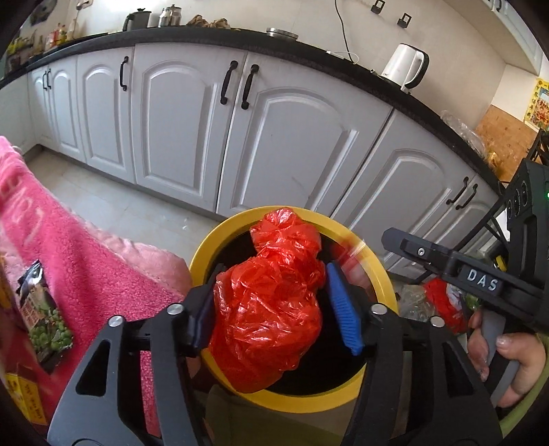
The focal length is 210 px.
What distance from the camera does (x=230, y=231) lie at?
0.262m

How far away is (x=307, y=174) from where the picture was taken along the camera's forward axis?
24.43 inches

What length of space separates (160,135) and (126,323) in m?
0.714

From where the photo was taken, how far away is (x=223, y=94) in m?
0.480

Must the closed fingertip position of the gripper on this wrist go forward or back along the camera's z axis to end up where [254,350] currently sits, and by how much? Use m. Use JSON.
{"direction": "back", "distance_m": 0.033}

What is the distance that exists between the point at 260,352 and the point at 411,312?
90.8 cm

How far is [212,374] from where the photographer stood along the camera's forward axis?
14.5 cm

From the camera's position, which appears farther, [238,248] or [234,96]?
[234,96]

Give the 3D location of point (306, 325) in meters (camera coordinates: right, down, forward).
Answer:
(0.018, 0.059, 0.104)

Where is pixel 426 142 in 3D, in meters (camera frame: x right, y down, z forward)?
(0.429, -0.212, 0.455)

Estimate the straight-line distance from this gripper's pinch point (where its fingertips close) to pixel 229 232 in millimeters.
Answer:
143

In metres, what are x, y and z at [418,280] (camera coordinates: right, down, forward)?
(0.671, 0.290, 0.788)

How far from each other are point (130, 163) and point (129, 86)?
33.8 centimetres

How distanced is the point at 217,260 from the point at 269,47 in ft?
1.555

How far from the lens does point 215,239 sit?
24.5 cm

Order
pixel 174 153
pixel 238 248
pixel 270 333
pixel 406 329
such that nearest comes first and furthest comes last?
pixel 406 329, pixel 270 333, pixel 238 248, pixel 174 153

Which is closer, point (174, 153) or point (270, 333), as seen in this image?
point (270, 333)

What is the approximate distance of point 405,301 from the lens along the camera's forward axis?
0.771 meters

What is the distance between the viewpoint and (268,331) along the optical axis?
0.329 feet

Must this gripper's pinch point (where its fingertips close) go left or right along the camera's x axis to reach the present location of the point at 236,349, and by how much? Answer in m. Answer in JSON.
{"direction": "left", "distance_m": 0.021}

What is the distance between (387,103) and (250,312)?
1.811ft

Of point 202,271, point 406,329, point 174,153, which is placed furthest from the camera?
point 174,153

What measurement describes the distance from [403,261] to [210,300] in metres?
0.940

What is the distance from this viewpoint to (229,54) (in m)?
0.409

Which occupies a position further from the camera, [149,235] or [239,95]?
[149,235]

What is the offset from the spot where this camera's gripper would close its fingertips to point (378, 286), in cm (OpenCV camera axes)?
(15.4, 6.7, 14.1)

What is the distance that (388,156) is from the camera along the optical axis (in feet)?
1.706
